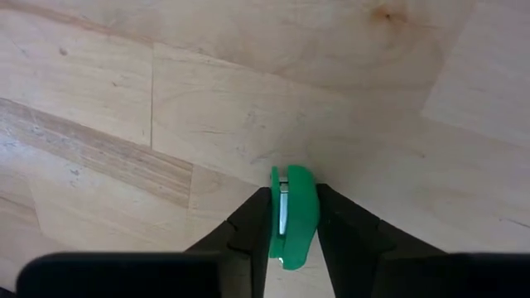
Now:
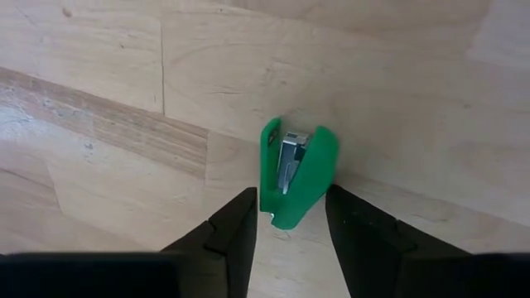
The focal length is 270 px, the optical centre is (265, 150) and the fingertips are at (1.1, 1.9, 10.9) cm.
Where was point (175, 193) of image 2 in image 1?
[159, 219]
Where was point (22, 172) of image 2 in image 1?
[3, 193]
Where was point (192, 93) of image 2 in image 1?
[179, 130]
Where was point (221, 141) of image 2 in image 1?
[205, 175]
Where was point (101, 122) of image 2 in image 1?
[89, 151]
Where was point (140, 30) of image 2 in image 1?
[132, 71]
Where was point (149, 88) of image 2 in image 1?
[138, 123]
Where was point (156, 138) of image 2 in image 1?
[143, 168]
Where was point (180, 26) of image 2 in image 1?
[171, 72]
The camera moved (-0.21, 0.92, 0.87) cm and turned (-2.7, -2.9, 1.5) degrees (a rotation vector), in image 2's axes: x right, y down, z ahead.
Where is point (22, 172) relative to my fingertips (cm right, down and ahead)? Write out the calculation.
Match in image 1: (3, 193)
Lens distortion: small
Without the rotation = (3, 193) rotated by (2.7, 2.9, -1.5) degrees = (31, 185)
Parallax in y = 185 - 172 = 13 px
Pixels from centre = 185 - 150 = 35 px
Depth = (focal length * move down - pixels from centre * move ahead) / parallax = (270 * 0.92 - 35 * 0.87) / 13 = (248.4 - 30.45) / 13 = 217.95 / 13 = 16.8 cm
Right of the camera: about -15.3 cm
Down from the camera: about 1.4 cm
Offset = (right, down, depth) - fingertips = (-15.3, 1.4, 16.8) - (1.1, 1.9, 10.9) = (-16.4, -0.5, 5.9) cm
Between the fingers? no
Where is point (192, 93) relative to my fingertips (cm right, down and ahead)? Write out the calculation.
Match in image 1: (179, 130)
Lens distortion: small
Without the rotation = (179, 130) rotated by (2.7, 2.9, -1.5) degrees = (193, 120)
Parallax in y = 120 - 93 = 27 px
Pixels from centre = 120 - 150 = -30 px
Depth = (focal length * move down - pixels from centre * move ahead) / parallax = (270 * 0.92 - (-30) * 0.87) / 27 = (248.4 - (-26.1)) / 27 = 274.5 / 27 = 10.2 cm
Right of the camera = (x - centre x) * depth / focal length = (192 - 265) * 10.2 / 270 = -2.8 cm
Down from the camera = (y - centre y) * depth / focal length = (93 - 150) * 10.2 / 270 = -2.2 cm
Offset = (right, down, depth) - fingertips = (-2.8, -2.2, 10.2) - (1.1, 1.9, 10.9) = (-3.9, -4.1, -0.7) cm
Between the fingers? no
